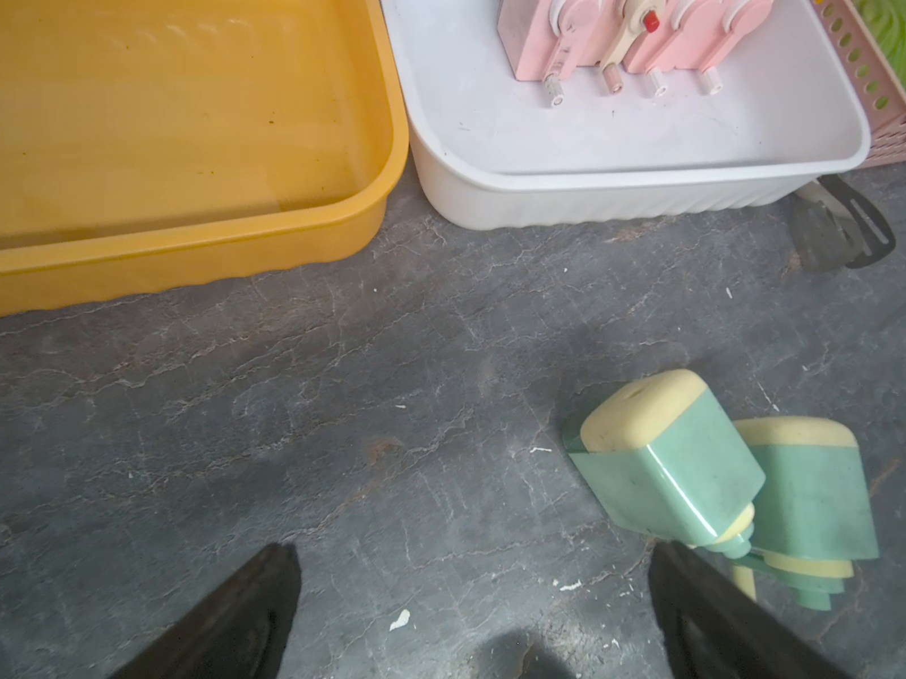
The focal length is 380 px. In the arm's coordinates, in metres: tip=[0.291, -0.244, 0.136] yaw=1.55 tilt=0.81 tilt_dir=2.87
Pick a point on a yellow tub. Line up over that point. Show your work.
Yellow tub: at (164, 145)
Going straight down, the gripper lands at: (413, 509)
Gap right in the image ≈ -0.161 m
Gap up in the image ≈ 0.200 m
Image right, in the arm's axes = (cos(yaw), sin(yaw)) = (cos(1.55), sin(1.55)) = (0.021, 1.000)
Image up, in the arm's axes = (-sin(yaw), cos(yaw)) = (-1.000, 0.021)
Move = gap right × image right + gap up × image up = -0.161 × (0.021, 1.000) + 0.200 × (-1.000, 0.021) = (-0.203, -0.157) m
Goal = tip + move = (0.291, -0.244) + (-0.203, -0.157) = (0.088, -0.401) m
Distance to move = √((-0.203)² + (-0.157)²) = 0.257 m
Lined up before moving (within 0.02 m)? 0.257 ≥ 0.02, so no
